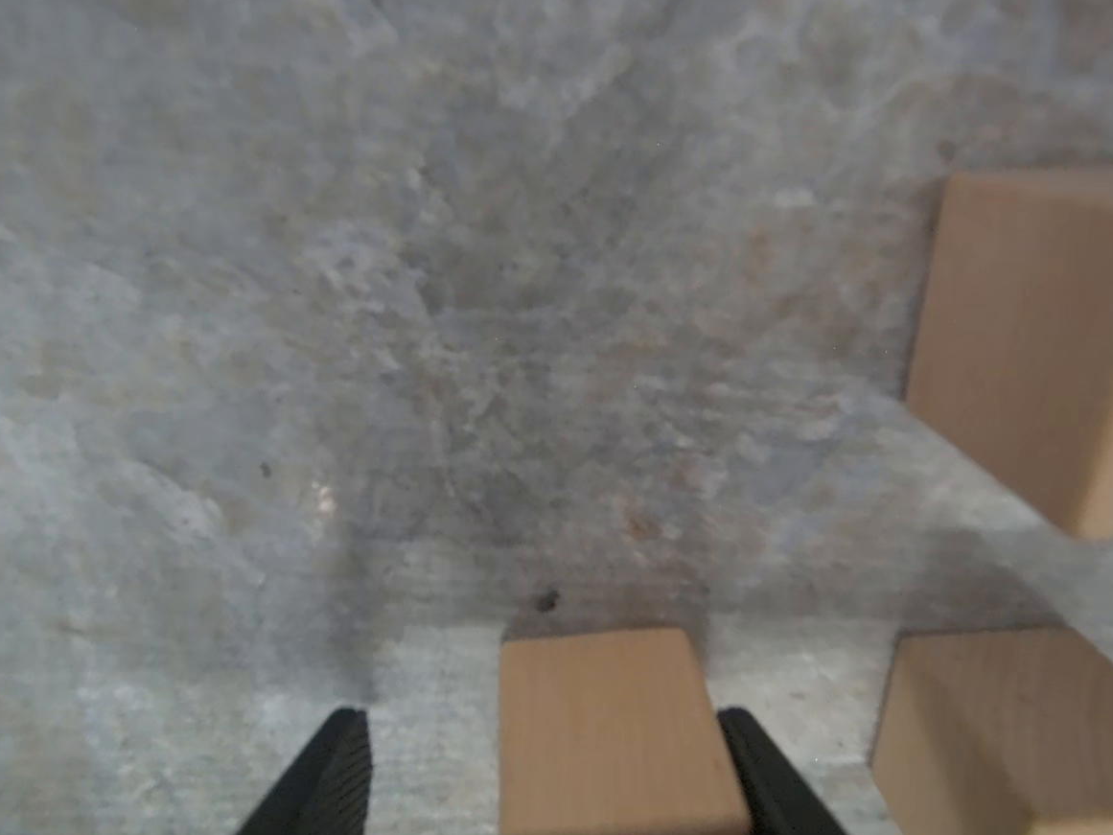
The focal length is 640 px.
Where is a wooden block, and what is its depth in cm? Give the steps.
Location: (624, 815)
Opposite edges: (500, 780), (738, 780)
Size in the image = 738 - 500 = 238 px
Actual size ≈ 2.9 cm
Depth = focal length * actual size / size in the image = 640 * 2.9 / 238 = 7.8 cm
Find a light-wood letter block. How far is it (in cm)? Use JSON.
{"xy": [1078, 823], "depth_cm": 7.9}
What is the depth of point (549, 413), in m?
0.088
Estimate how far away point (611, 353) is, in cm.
8.5
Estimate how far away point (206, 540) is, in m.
0.092
